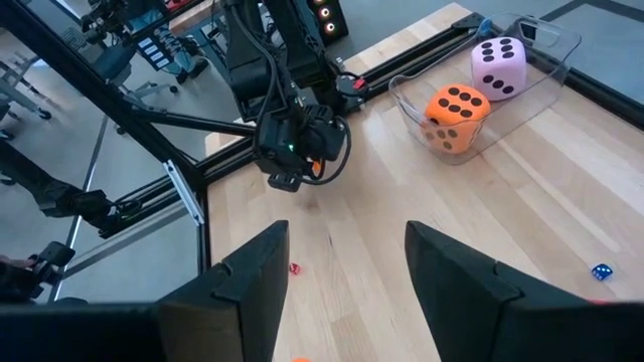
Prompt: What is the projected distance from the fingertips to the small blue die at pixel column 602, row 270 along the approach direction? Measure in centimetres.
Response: 22.1

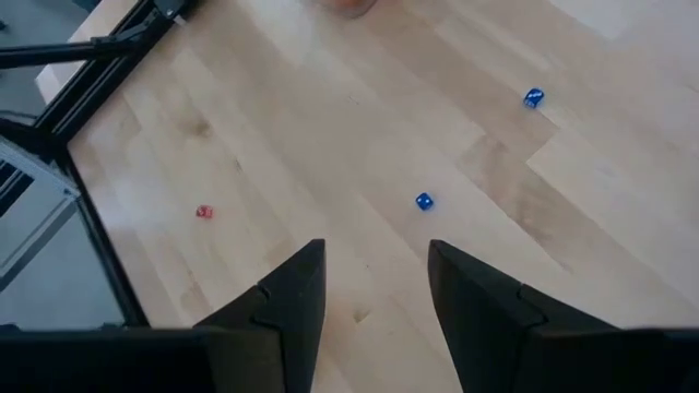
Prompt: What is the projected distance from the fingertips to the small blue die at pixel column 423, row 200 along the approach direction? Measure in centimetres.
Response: 24.5

